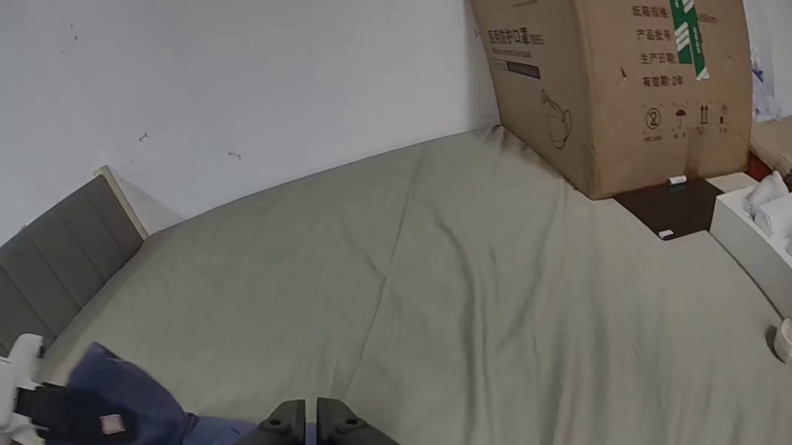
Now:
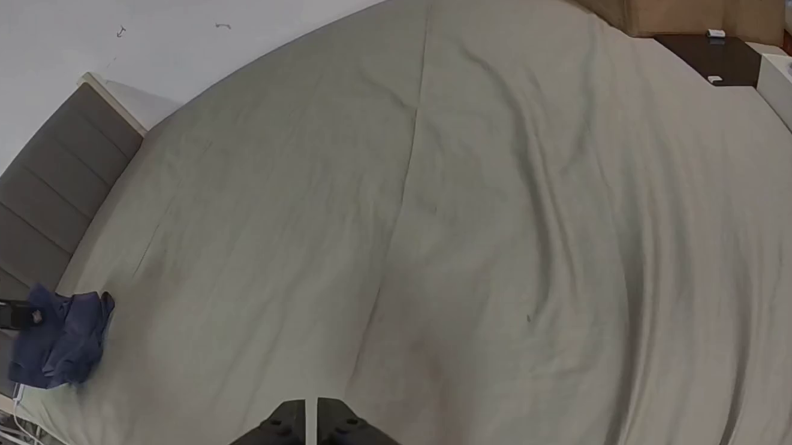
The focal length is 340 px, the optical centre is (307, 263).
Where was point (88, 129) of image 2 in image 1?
[95, 220]
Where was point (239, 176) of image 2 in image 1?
[225, 310]
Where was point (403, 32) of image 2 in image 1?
[390, 192]
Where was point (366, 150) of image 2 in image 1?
[337, 310]
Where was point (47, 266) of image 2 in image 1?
hidden
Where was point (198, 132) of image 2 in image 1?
[195, 254]
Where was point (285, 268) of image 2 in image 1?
[253, 405]
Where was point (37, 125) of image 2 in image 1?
[48, 198]
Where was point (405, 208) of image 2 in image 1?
[361, 369]
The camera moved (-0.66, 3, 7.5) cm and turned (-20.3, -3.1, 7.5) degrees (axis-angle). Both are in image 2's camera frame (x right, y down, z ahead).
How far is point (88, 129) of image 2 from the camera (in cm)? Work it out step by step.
Match in image 1: (95, 220)
Lens distortion: too large to triangulate
Depth by eye ≈ 104.5 cm
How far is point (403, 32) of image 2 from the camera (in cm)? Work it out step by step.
Match in image 1: (390, 192)
Lens distortion: too large to triangulate
Depth by eye ≈ 59.8 cm
